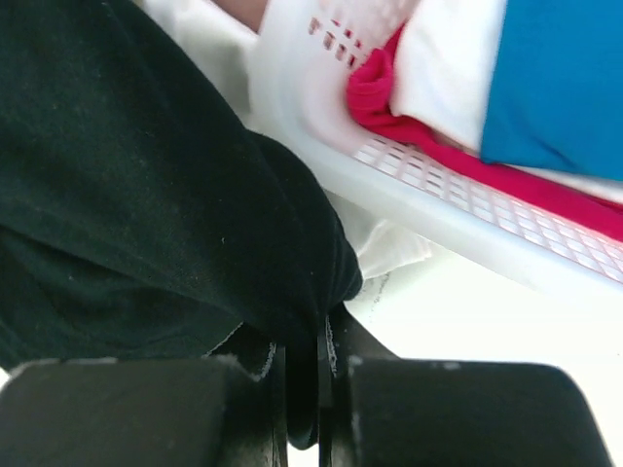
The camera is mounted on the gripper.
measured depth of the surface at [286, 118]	16cm
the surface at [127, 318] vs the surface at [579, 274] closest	the surface at [579, 274]
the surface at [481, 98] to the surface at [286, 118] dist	9cm
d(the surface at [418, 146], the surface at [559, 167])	7cm
